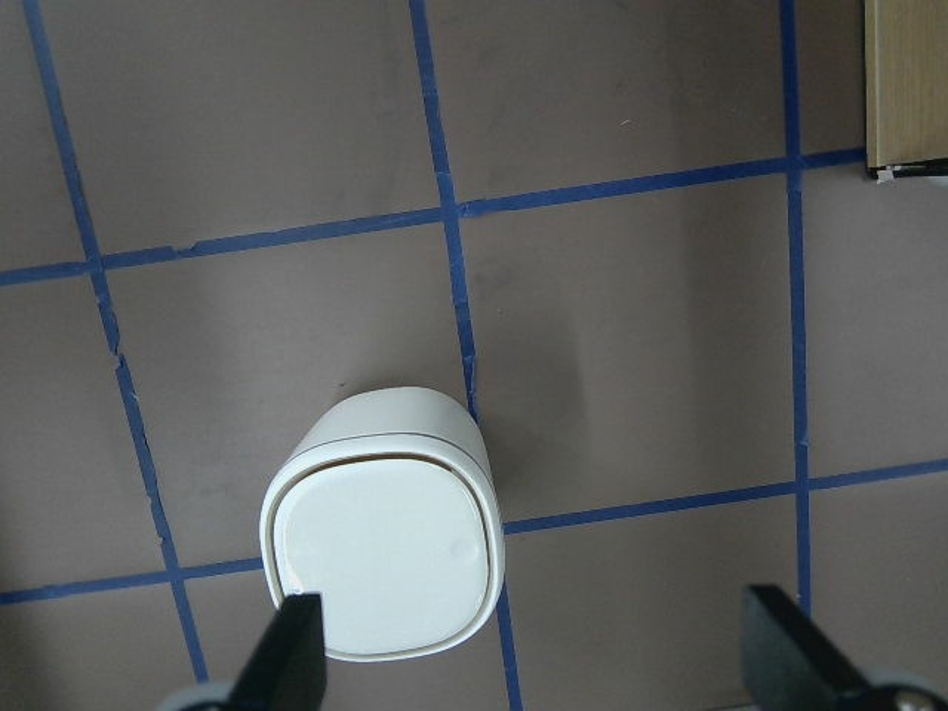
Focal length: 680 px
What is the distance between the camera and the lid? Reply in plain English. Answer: The depth is 37 cm.
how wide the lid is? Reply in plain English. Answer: 12 cm, roughly.
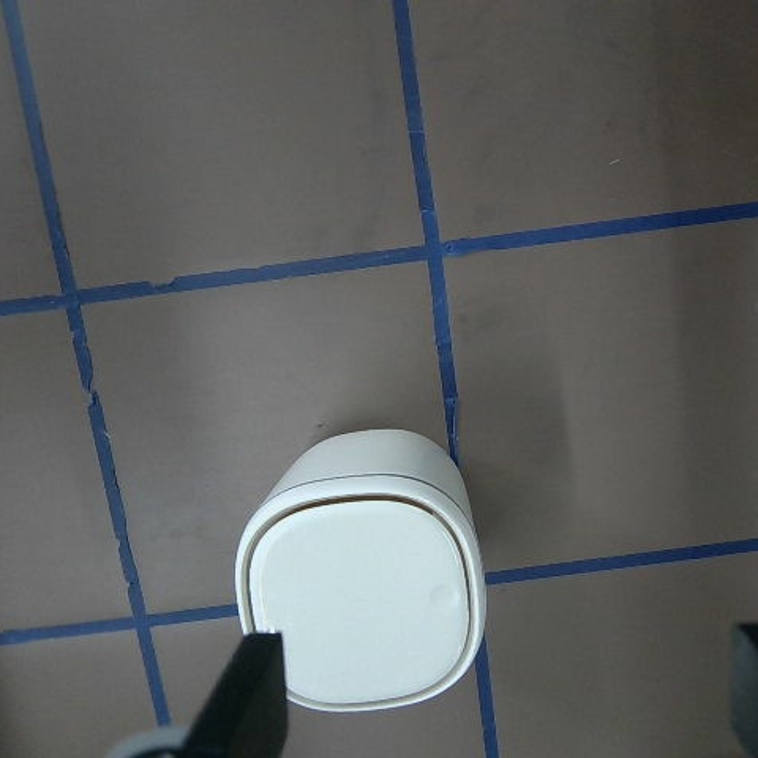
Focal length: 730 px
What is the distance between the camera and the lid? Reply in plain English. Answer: The depth is 38 cm.
